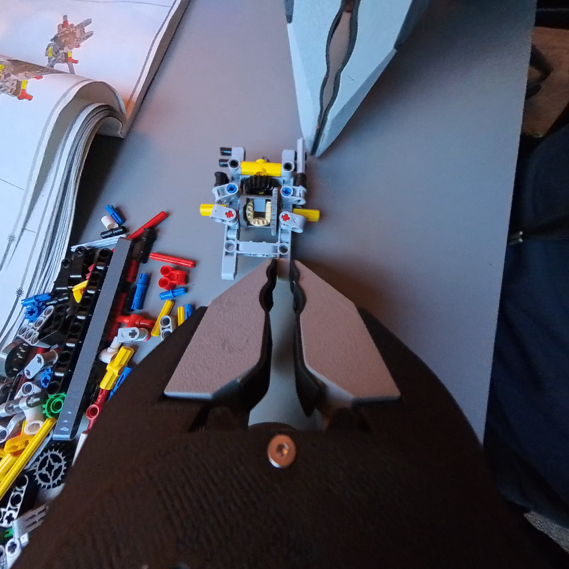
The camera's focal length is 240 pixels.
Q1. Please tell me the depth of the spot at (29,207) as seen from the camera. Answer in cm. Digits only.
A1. 15.9

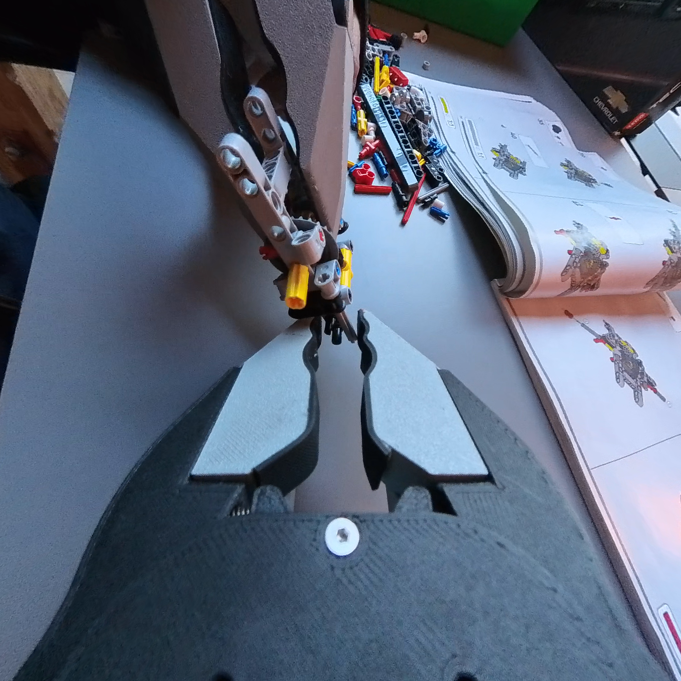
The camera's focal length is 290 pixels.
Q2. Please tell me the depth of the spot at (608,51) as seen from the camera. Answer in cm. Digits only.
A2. 35.4

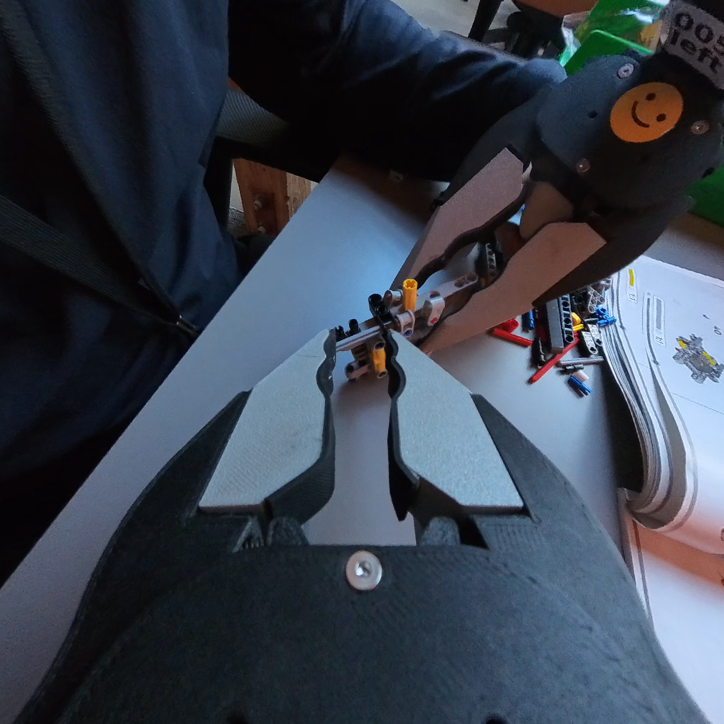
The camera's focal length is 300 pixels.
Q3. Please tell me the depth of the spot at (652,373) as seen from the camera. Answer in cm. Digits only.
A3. 22.1

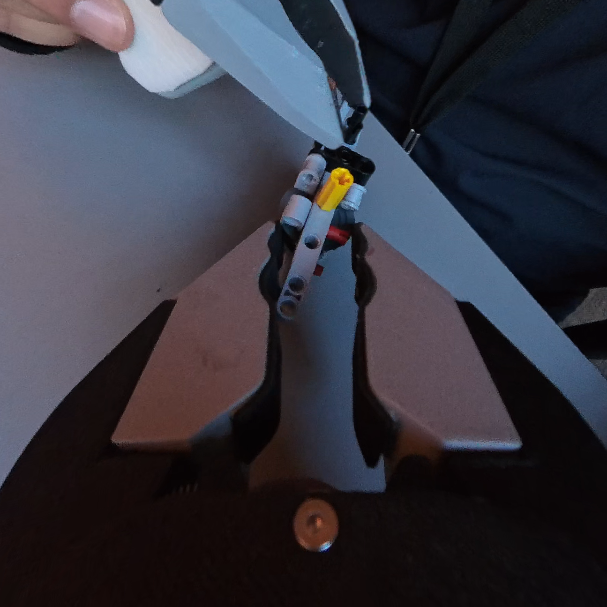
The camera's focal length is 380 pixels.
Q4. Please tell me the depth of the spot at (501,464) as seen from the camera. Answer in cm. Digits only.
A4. 6.3

